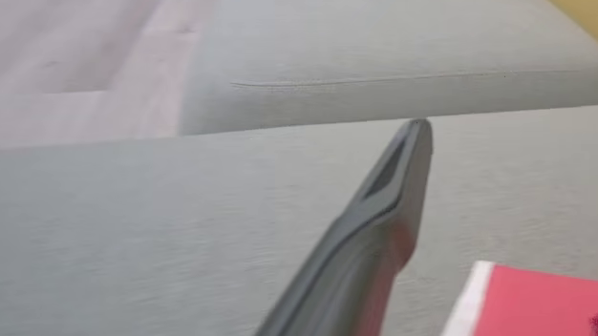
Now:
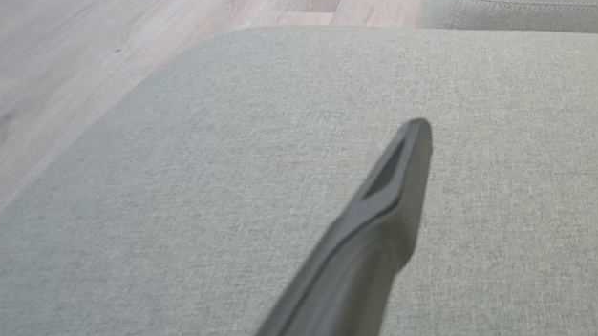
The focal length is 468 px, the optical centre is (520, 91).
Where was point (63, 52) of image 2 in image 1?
out of view
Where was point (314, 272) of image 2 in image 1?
on the gripper
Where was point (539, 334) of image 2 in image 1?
out of view
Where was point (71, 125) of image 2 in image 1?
out of view
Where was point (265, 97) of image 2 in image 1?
out of view
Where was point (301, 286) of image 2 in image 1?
on the gripper
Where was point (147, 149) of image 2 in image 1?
out of view
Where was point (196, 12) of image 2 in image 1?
out of view
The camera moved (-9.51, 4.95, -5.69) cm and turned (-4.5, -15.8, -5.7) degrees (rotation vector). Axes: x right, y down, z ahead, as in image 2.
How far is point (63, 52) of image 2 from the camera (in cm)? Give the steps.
Match in image 1: out of view, so can't triangulate
Depth by eye ≈ 98.3 cm
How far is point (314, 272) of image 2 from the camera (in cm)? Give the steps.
Match in image 1: it moves with the camera, so can't triangulate
Depth by eye ≈ 6.8 cm
